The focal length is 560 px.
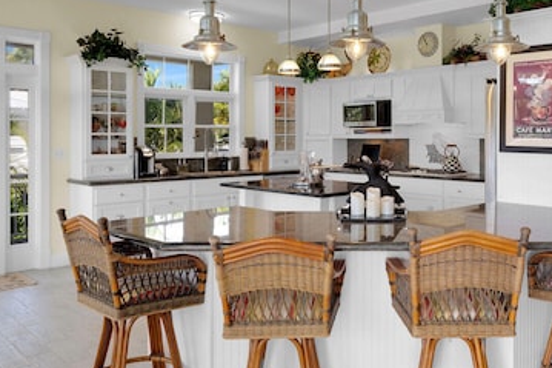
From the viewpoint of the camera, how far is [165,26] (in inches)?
261

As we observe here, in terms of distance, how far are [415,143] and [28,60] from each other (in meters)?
4.42

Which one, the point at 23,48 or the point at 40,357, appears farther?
the point at 23,48

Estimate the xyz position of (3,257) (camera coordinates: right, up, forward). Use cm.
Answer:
(-258, -68, 591)

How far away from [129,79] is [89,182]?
3.95 ft

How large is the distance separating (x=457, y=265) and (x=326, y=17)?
16.6 ft

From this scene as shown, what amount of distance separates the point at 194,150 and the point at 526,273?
512 cm

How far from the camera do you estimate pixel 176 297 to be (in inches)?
104

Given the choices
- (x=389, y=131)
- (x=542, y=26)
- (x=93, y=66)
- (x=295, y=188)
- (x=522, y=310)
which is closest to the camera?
(x=522, y=310)

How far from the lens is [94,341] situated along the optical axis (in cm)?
396

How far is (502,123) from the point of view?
3.65 m

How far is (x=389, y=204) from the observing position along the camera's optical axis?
291cm

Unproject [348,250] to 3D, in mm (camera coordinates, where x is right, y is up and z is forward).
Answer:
(310, -276, 2365)

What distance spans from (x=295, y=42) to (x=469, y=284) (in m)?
6.06

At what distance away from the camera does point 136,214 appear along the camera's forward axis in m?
6.14

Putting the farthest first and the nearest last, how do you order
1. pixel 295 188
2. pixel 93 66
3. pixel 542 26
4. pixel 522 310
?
pixel 93 66, pixel 295 188, pixel 542 26, pixel 522 310

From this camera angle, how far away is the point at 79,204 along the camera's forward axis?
19.9 feet

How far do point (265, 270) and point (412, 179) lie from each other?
4.31 m

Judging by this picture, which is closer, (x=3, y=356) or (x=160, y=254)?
(x=160, y=254)

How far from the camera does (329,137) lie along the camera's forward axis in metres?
7.58

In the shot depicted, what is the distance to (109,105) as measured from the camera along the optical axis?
614 cm

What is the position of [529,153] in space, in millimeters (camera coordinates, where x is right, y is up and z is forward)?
(1691, 198, 3513)

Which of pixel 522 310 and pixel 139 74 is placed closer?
pixel 522 310
